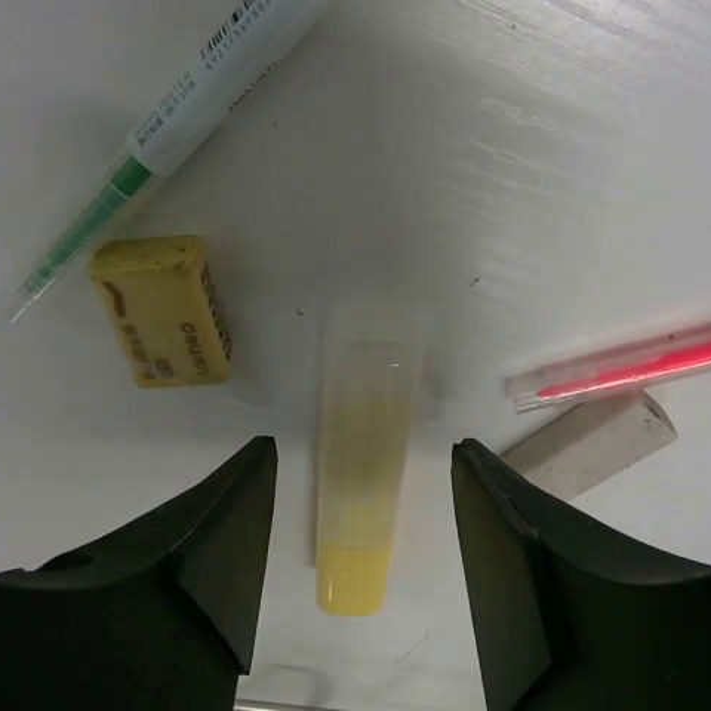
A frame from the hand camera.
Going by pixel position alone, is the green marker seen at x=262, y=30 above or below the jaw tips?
Above.
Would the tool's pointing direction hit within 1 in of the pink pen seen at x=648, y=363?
No.
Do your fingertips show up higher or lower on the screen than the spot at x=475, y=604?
Higher.
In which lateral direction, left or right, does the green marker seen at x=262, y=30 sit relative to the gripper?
left
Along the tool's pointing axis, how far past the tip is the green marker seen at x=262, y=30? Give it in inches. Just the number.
0.9
